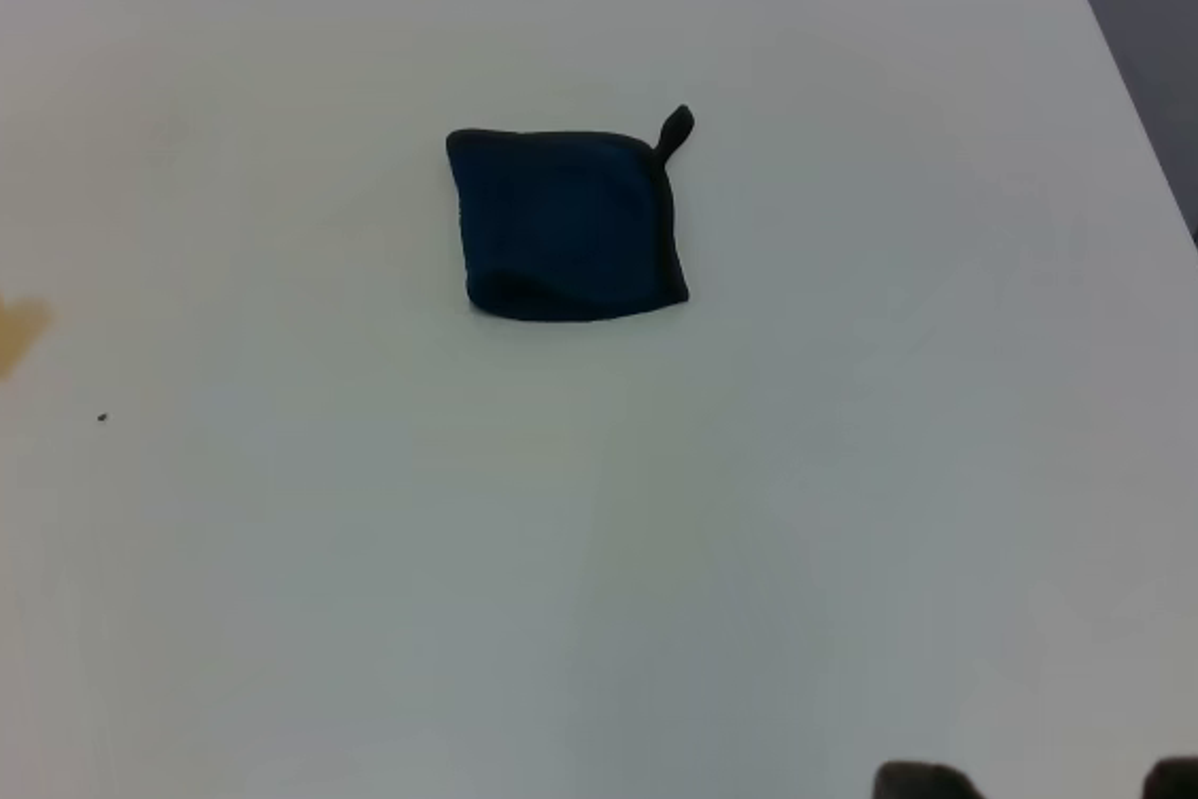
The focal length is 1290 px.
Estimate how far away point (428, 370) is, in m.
0.59
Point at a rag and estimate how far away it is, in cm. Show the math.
Location: (570, 222)
Opposite edges: (462, 233), (671, 209)
Size in the image = sqrt((671 - 462)^2 + (233 - 209)^2) = 210 px
True size: about 10.5 cm
Depth = focal length * true size / size in the image = 1290 * 10.5 / 210 = 64.5 cm
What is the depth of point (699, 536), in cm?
54.7
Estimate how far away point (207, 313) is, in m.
0.61
